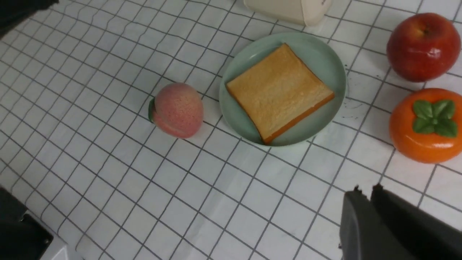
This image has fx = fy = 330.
Q: which one is shorter in length in real life, the toast or the plate at (313, 51)?
A: The toast.
Q: Starting from the plate at (313, 51), which way in the image do you go to reach the toast: up or down?
A: Down.
